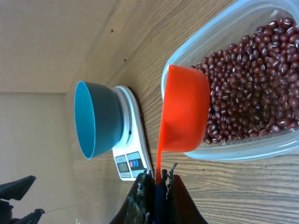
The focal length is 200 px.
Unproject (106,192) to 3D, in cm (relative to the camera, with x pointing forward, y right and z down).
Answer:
(67.5, -13.8, 26.2)

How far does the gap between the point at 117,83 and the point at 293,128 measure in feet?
1.467

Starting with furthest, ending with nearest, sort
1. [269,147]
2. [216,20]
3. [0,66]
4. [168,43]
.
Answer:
[0,66] → [168,43] → [216,20] → [269,147]

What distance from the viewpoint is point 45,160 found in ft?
3.569

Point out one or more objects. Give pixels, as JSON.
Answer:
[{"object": "red scoop", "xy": [185, 109]}]

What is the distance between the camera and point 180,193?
0.238 feet

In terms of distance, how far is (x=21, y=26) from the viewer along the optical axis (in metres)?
0.550

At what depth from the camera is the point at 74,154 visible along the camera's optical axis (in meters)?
1.076

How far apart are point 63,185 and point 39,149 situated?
0.229 metres

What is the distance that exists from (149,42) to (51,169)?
97.3 centimetres

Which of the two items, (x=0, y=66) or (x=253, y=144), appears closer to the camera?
(x=253, y=144)

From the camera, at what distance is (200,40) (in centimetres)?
18.7

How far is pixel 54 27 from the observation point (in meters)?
0.574

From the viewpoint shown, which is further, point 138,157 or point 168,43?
point 138,157

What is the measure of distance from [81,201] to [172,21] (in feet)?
3.095

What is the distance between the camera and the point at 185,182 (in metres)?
0.327

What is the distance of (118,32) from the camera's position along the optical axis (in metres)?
0.514

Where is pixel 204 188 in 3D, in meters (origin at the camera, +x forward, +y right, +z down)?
(0.292, 0.081, 0.112)
